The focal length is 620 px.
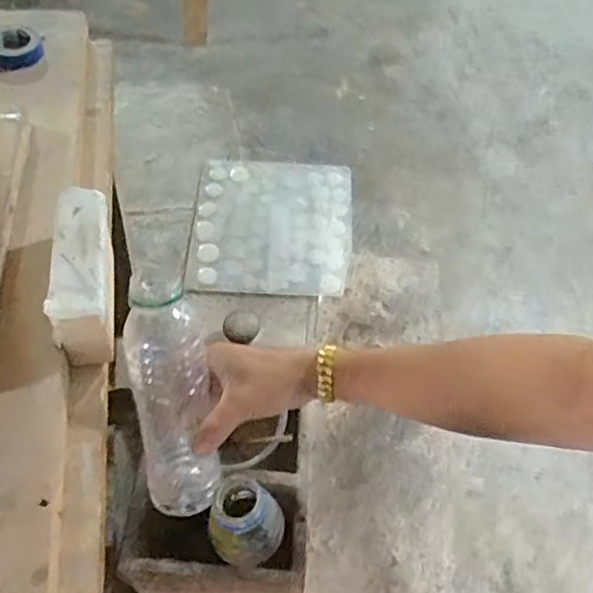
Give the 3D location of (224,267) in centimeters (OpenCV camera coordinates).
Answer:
(-8.1, -3.2, 69.1)

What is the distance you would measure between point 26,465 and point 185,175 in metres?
1.410

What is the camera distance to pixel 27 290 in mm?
481

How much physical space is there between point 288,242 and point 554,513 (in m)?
0.904

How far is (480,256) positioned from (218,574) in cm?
136.2

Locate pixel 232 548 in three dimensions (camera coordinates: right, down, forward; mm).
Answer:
(-53, 208, 514)

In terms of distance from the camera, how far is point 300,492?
562mm

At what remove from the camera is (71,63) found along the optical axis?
662 mm

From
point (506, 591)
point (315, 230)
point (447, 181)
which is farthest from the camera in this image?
point (447, 181)

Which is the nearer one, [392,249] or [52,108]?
[52,108]

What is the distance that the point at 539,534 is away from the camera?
1.251 metres

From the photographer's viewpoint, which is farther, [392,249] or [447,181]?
[447,181]

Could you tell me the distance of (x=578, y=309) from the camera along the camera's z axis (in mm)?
1757

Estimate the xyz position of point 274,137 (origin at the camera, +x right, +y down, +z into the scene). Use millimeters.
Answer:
(-68, -490, 1895)

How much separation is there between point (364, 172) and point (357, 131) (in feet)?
0.430

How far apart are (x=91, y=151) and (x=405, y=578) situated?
1.839 feet

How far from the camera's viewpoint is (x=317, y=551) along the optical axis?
0.682m

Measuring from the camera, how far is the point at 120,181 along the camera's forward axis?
1.692 m

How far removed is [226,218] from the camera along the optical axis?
0.737 meters

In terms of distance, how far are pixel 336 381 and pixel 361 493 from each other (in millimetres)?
282

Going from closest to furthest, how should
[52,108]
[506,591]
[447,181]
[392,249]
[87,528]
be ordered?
[87,528] → [52,108] → [506,591] → [392,249] → [447,181]

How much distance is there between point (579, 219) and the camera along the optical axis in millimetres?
1741
